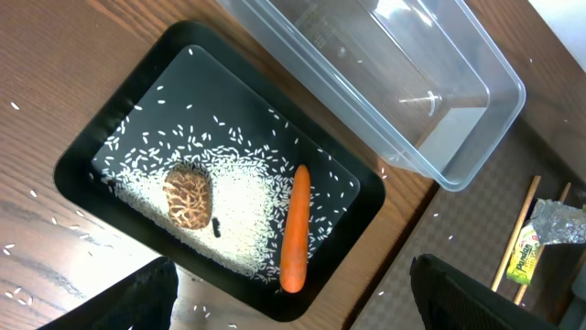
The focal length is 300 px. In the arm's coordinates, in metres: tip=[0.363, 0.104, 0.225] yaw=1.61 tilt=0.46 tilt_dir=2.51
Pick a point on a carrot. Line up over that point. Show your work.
Carrot: at (293, 228)
Where the gripper would land: (229, 176)
Offset right in the picture ≈ 0.065 m
Offset up in the picture ≈ -0.056 m
Picture right, in the arm's axes = (cos(yaw), sin(yaw)) = (cos(1.61), sin(1.61)) = (-0.039, 0.999)
Picture up, in the arm's axes = (-sin(yaw), cos(yaw)) = (-0.999, -0.039)
Move = offset right × picture right + offset up × picture up = 0.065 × (-0.039, 0.999) + (-0.056) × (-0.999, -0.039) = (0.053, 0.067) m
Target = tip + move = (0.363, 0.104) + (0.053, 0.067) = (0.416, 0.171) m
Length of the move = √(0.053² + 0.067²) = 0.085 m
Lined up already (within 0.02 m)? 0.085 ≥ 0.02, so no
